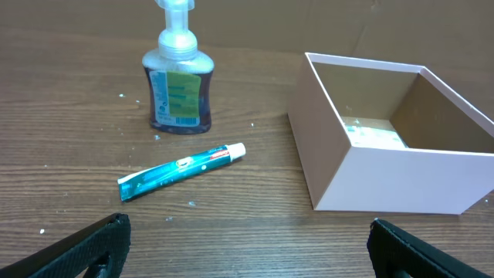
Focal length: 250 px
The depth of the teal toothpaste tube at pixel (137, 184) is 26 cm.
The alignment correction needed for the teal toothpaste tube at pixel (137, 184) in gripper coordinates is 12 cm left and 9 cm down.
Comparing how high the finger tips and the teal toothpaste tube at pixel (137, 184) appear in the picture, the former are lower.
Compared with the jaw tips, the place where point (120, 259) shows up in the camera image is lower.
